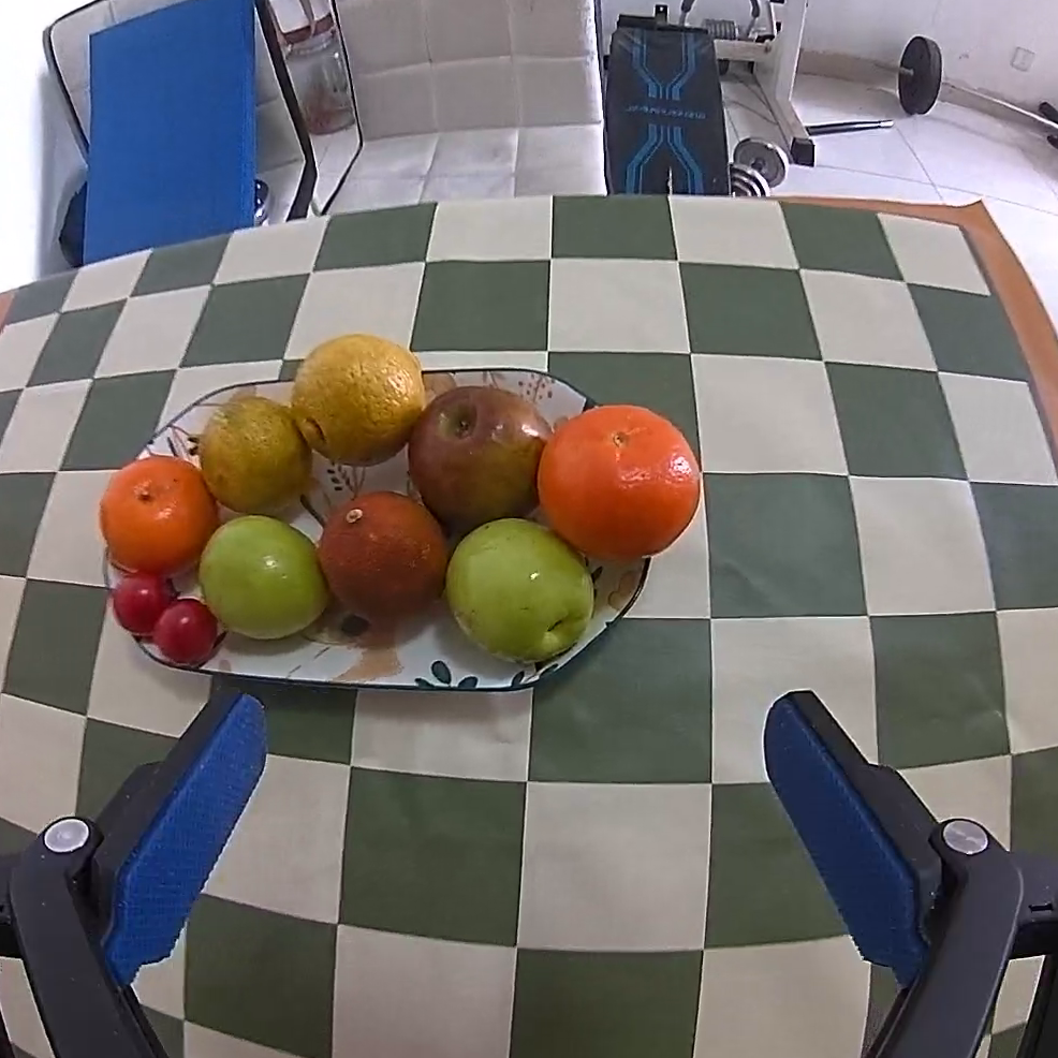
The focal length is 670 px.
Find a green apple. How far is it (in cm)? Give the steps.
Location: (519, 590)
Edges: (456, 549), (581, 632)
Apparent size = sqrt((581 - 456)^2 + (632 - 549)^2) = 150 px
Physical size: about 5.7 cm
Distance from the camera = focal length * physical size / apparent size = 670 * 5.7 / 150 = 25.5 cm
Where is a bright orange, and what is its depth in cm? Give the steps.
Location: (621, 479)
Edges: (538, 482), (700, 482)
Apparent size = 700 - 538 = 162 px
Physical size: about 6.1 cm
Distance from the camera = focal length * physical size / apparent size = 670 * 6.1 / 162 = 25.2 cm
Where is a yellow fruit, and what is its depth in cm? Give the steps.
Location: (358, 397)
Edges: (329, 459), (383, 339)
Apparent size = sqrt((383 - 329)^2 + (459 - 339)^2) = 132 px
Physical size: about 5.7 cm
Distance from the camera = focal length * physical size / apparent size = 670 * 5.7 / 132 = 28.9 cm
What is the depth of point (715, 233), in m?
0.39
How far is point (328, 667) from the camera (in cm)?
26.9
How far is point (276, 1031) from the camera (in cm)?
21.8
